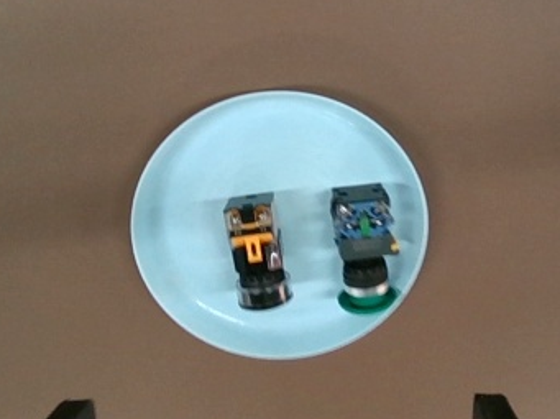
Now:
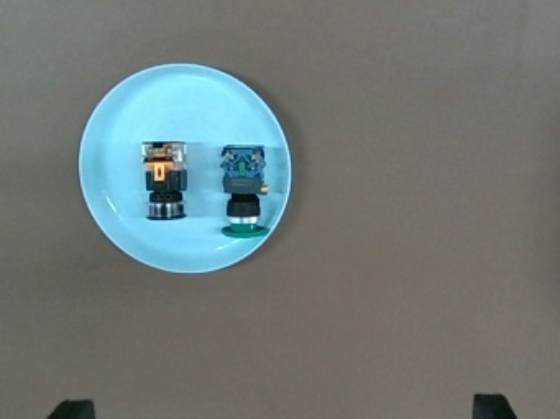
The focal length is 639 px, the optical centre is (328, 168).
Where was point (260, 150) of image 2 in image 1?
[382, 193]
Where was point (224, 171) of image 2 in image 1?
[337, 229]
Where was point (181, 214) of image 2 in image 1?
[286, 297]
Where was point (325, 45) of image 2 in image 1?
[462, 38]
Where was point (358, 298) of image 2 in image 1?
[509, 348]
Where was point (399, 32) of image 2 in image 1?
out of view
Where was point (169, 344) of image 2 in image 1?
out of view
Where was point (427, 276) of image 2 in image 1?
out of view
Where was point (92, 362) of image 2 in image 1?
out of view
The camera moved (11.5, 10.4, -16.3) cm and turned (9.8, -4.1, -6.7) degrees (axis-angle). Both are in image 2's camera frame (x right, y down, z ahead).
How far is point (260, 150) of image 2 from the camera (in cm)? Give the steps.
In image 1: (382, 193)
Lens distortion: small
With the camera's turn undone = (382, 193) rotated by (-9.8, 4.1, 6.7) degrees = (420, 314)
Shift in y = 314 − 150 = 164 px
Pixels from centre = 314 − 168 = 146 px
Depth = (focal length × move down − pixels from centre × move ahead) / shift = (639 × 10.4 − 146 × (-16.3)) / 164 = (6645.6 − (-2379.8)) / 164 = 9025.4 / 164 = 55.0 cm
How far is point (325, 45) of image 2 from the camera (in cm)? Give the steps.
In image 1: (462, 38)
Lens distortion: small
With the camera's turn undone = (462, 38) rotated by (-9.8, 4.1, 6.7) degrees = (516, 167)
Shift in x = 516 − 325 = 191 px
Pixels from centre = 516 − 328 = 188 px
Depth = (focal length × move right − pixels from centre × move ahead) / shift = (639 × 11.5 − 188 × (-16.3)) / 191 = (7348.5 − (-3064.4)) / 191 = 10412.9 / 191 = 54.5 cm
